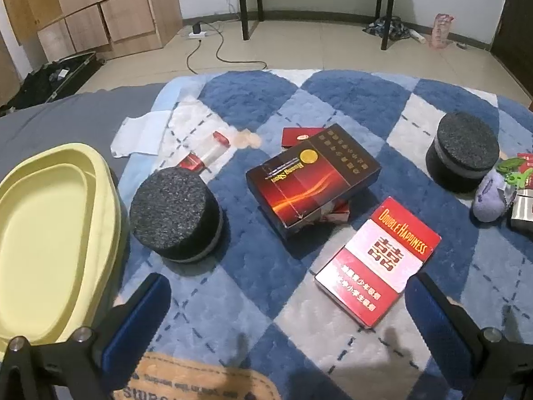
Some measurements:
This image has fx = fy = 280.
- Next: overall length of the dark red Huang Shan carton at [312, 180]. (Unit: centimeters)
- 9 centimeters
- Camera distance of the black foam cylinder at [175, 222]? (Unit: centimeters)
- 18 centimeters
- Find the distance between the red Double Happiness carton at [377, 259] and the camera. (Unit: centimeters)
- 19 centimeters
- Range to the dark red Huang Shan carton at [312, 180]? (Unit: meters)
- 0.20 meters
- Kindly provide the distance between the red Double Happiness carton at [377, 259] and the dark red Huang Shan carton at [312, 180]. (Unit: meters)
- 0.07 meters
